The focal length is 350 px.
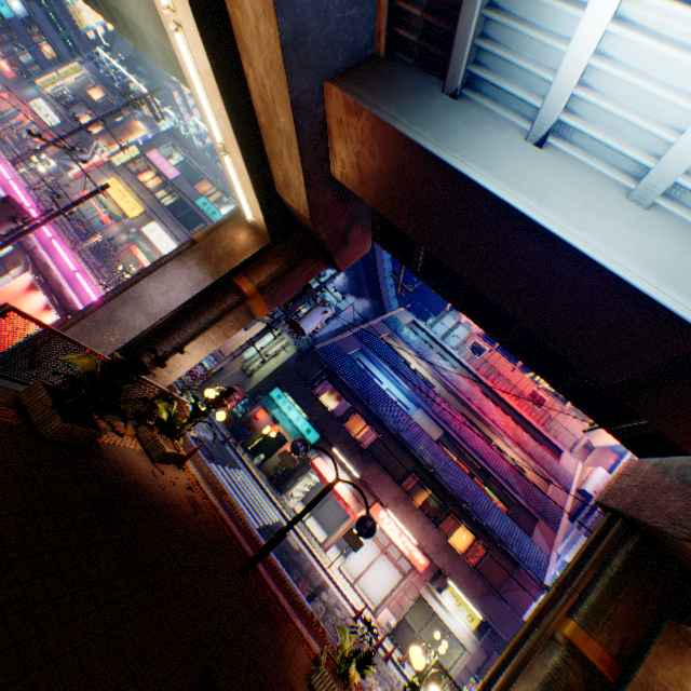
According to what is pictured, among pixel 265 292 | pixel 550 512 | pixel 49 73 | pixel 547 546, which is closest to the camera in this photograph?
pixel 265 292

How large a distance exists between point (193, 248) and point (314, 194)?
4.53 m

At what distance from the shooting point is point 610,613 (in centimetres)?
693

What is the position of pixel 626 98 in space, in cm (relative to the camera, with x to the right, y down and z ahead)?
(375, -329, 461)

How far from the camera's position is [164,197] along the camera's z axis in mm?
30141

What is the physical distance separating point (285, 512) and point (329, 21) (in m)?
19.3

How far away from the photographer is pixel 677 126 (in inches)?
174

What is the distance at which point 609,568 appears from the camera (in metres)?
7.40

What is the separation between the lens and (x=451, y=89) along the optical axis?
5.95 m

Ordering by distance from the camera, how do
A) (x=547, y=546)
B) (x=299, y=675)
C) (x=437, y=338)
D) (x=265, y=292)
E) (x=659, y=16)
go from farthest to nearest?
(x=437, y=338)
(x=547, y=546)
(x=265, y=292)
(x=299, y=675)
(x=659, y=16)

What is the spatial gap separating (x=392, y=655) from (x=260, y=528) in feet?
29.7

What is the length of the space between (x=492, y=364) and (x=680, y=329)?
2626cm

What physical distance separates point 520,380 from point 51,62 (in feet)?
244

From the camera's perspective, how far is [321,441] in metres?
21.4

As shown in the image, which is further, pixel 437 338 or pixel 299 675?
pixel 437 338

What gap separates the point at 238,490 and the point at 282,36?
14850 millimetres

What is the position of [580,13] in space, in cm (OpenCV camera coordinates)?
(293, -415, 432)

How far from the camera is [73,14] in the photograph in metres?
48.6

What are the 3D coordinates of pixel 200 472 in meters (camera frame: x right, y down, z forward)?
(-4.91, 4.29, 11.67)

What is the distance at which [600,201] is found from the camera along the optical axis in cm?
505

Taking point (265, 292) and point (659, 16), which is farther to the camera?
point (265, 292)

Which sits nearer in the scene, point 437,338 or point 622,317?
point 622,317

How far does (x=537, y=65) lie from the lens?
509 centimetres
